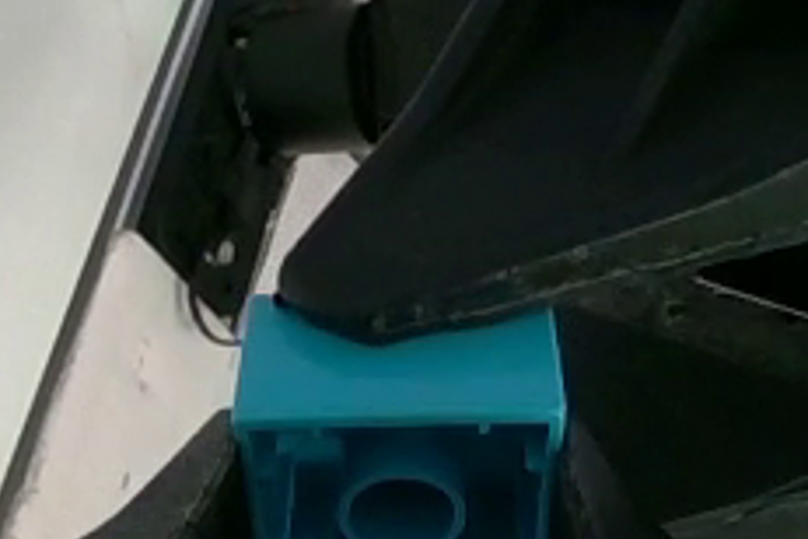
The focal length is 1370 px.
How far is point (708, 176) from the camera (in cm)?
13.6
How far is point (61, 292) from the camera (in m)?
0.485
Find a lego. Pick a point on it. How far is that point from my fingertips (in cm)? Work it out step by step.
Where the fingertips would meet: pixel (406, 438), depth ≈ 14.9 cm
Lego: pixel (400, 460), depth ≈ 12.5 cm
Forward = object depth − fingertip depth = 12.5 − 14.9 = -2.4 cm
Right of the fingertips ≈ 0.0 cm
Down from the fingertips ≈ -0.1 cm
Total distance = √(forward² + right² + down²) = √((-2.4)² + 0.0² + (-0.1)²) = 2.4 cm
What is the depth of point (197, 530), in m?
0.109
